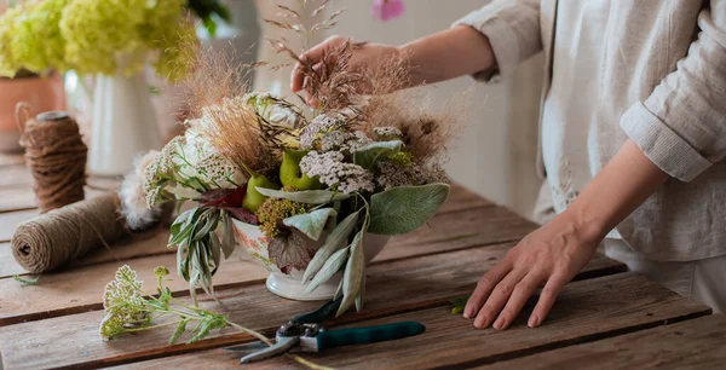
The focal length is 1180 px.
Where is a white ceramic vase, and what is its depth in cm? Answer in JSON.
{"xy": [295, 276], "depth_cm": 137.3}
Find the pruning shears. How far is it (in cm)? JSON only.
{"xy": [322, 336], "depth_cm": 124.6}
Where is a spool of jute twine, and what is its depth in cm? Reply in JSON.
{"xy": [68, 233], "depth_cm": 150.7}
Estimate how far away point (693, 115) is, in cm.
136.0
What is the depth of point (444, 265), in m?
1.504
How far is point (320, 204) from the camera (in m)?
1.285
